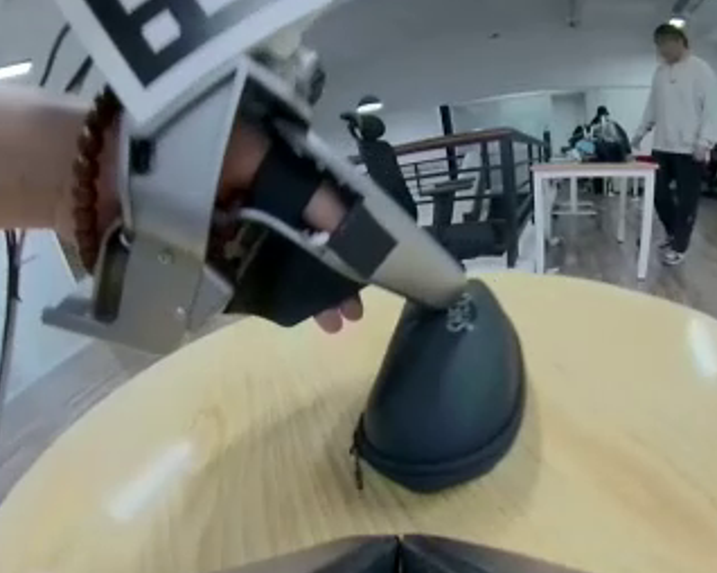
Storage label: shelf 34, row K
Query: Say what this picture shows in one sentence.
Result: A hand-operated metal gripper reaches over a round wooden table to a dark zippered case, with a person standing in the room behind.
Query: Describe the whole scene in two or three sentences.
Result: A dark zippered case stands on a round, light wooden table, and a hand wearing a beaded bracelet works a metal gripper whose tip is at the top of the case. Behind the table are a black office chair, a dark railing and a white-legged table. A person in a light top and dark trousers stands on the right.
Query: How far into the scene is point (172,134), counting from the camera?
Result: 0.101 m
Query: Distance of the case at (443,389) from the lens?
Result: 0.135 m
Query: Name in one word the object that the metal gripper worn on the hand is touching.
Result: Case
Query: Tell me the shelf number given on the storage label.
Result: The shelf number is 34.
